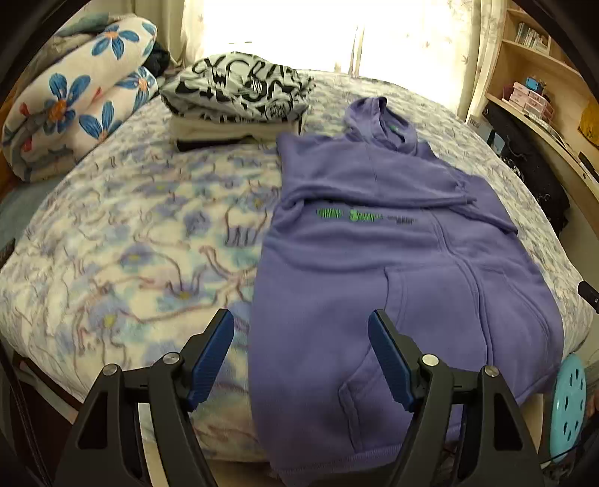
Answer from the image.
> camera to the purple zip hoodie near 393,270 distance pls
Roughly 0.228 m.
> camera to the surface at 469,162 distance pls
Roughly 0.524 m.
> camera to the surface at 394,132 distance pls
Roughly 0.521 m.
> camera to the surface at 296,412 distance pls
Roughly 0.139 m.
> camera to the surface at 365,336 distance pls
Roughly 0.175 m.
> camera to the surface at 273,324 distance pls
Roughly 0.180 m.
